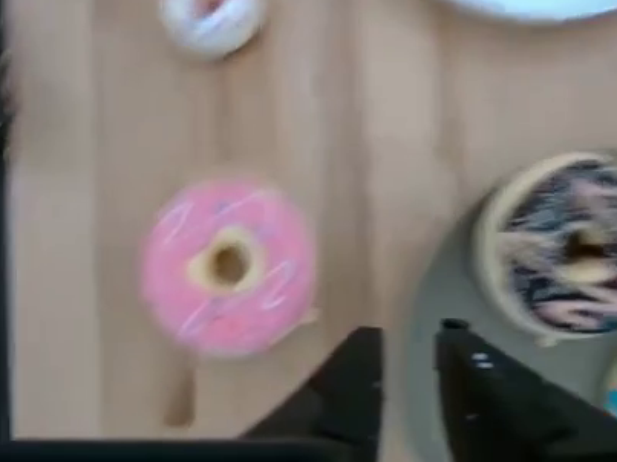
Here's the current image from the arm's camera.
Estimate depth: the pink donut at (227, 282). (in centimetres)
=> About 24 cm from the camera.
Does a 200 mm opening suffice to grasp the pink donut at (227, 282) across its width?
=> Yep
